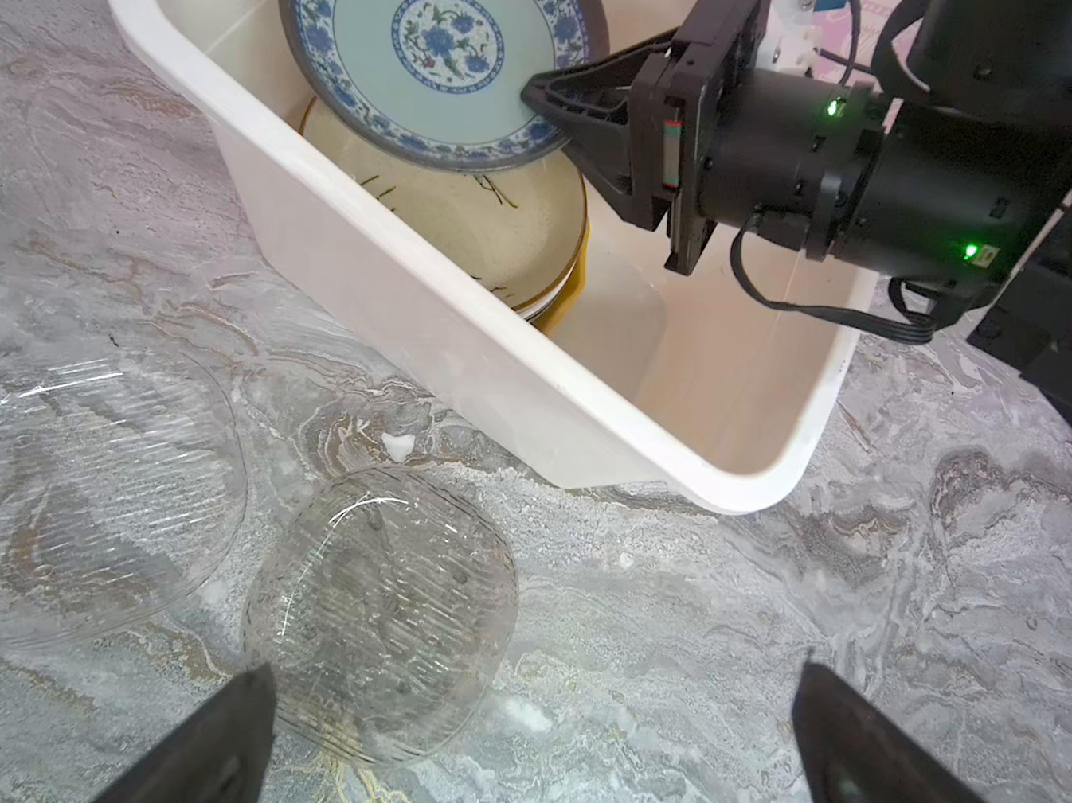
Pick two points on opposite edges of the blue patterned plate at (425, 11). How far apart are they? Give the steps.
Real size: about 14.8 cm
Edges: (291, 46), (608, 46)
Apparent size = 608 - 291 = 317 px
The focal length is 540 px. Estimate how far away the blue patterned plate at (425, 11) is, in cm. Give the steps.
Depth = focal length * real size / apparent size = 540 * 14.8 / 317 = 25.2 cm
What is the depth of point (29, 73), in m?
0.337
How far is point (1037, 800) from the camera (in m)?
0.452
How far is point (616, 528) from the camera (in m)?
0.389
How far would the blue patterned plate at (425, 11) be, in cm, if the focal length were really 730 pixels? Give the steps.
Depth = focal length * real size / apparent size = 730 * 14.8 / 317 = 34.1 cm
